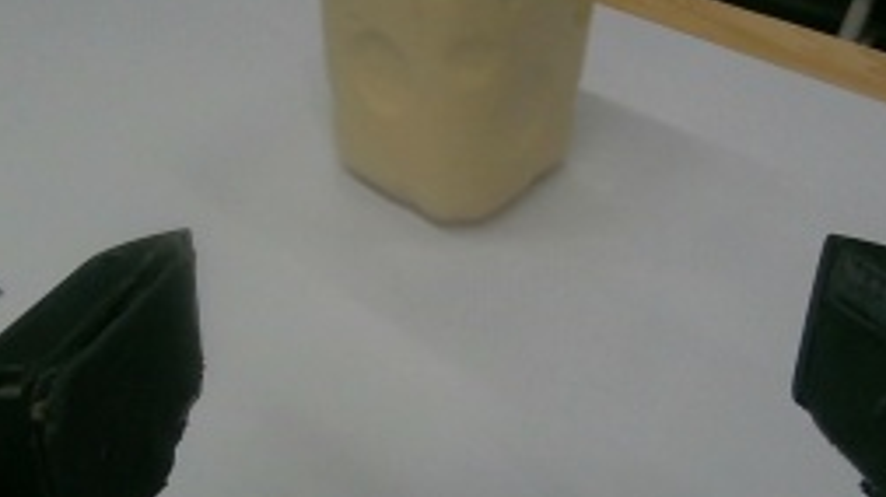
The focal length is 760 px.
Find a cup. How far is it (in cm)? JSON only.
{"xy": [464, 40], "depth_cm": 24.4}
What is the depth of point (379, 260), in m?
0.293
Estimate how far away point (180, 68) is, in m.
0.396
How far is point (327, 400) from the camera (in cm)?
24.5
